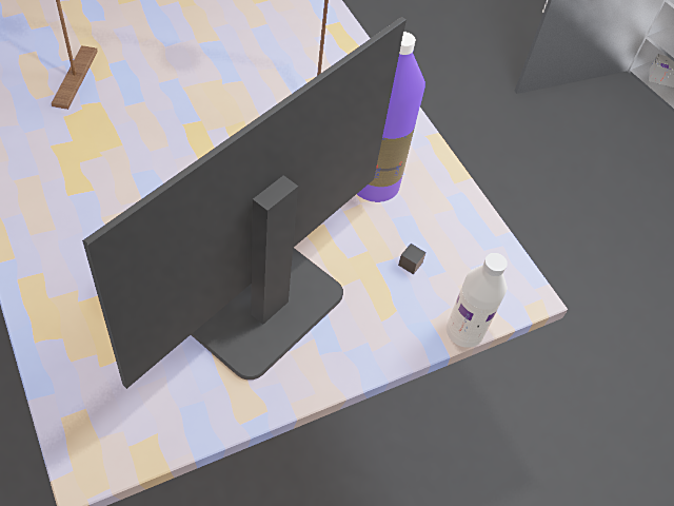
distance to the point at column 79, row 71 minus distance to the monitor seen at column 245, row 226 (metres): 0.448
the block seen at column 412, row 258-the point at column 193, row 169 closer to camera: point at column 193, row 169
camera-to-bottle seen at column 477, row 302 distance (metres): 1.083
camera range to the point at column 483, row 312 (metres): 1.099
